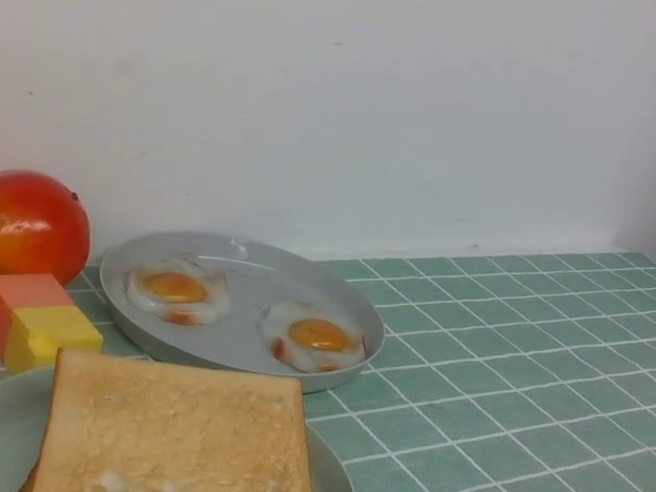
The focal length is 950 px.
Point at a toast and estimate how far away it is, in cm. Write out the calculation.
Location: (173, 475)
Endpoints: (38, 458), (310, 480)
Apparent span = sqrt((310 - 38)^2 + (480 - 458)^2) = 273 px
Real span: about 11.7 cm
Distance from the camera = focal length * real span / apparent span = 950 * 11.7 / 273 = 40.7 cm
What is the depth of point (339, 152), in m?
0.700
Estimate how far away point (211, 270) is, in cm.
65.9
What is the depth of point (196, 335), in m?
0.587
